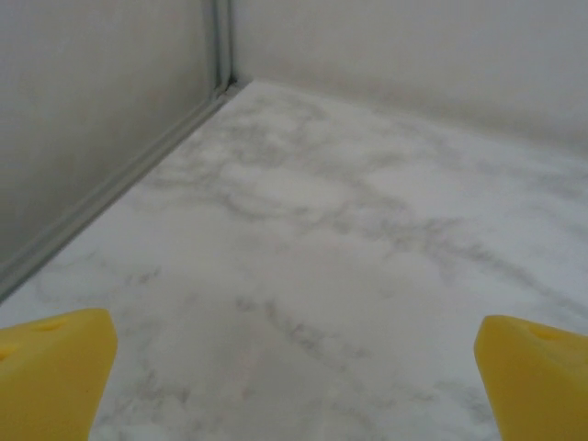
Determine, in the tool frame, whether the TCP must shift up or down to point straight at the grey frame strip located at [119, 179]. down
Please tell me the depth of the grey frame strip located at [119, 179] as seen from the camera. 35.2 cm
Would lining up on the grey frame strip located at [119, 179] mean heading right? no
